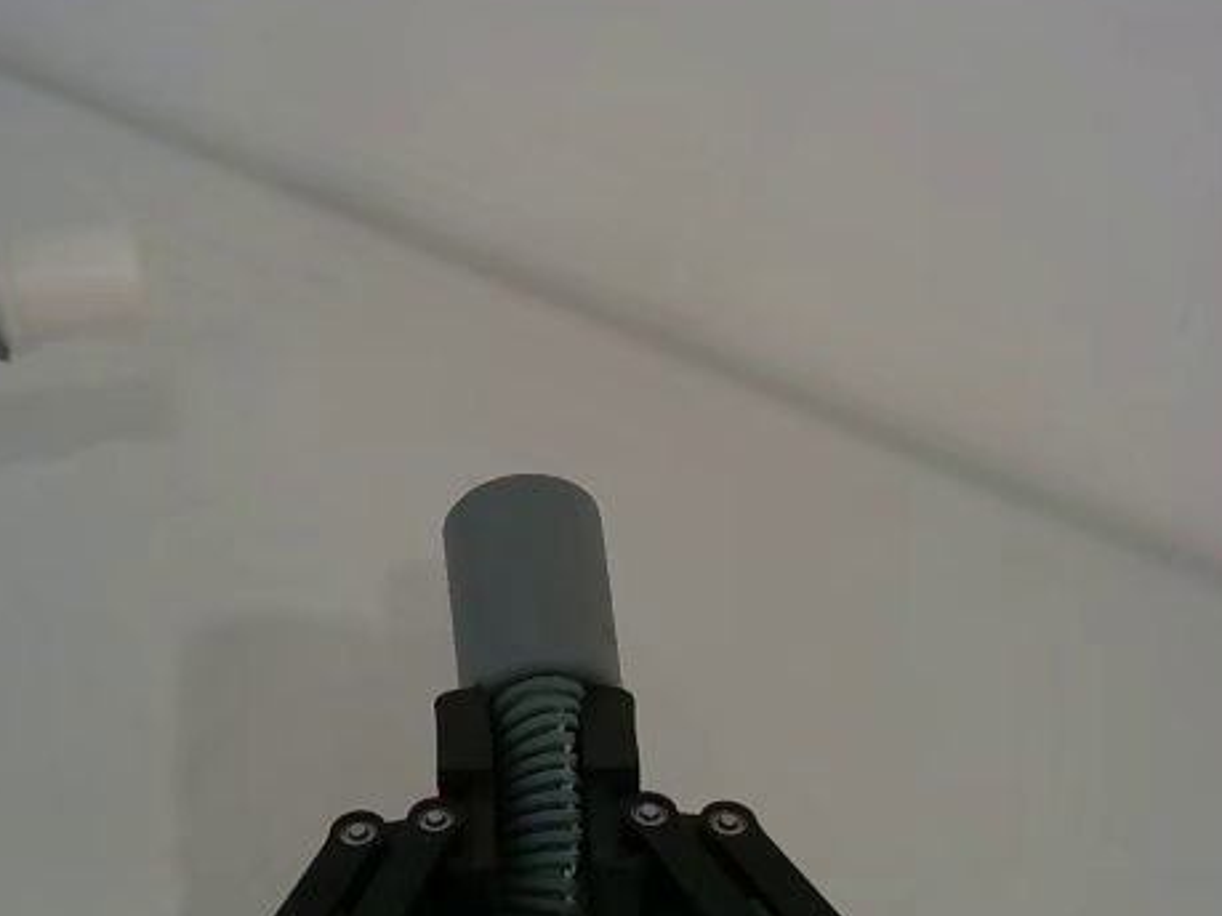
the grey socket at (528, 573) real width ... 2.6 cm
the grey socket at (528, 573) distance to camera ... 16.2 cm
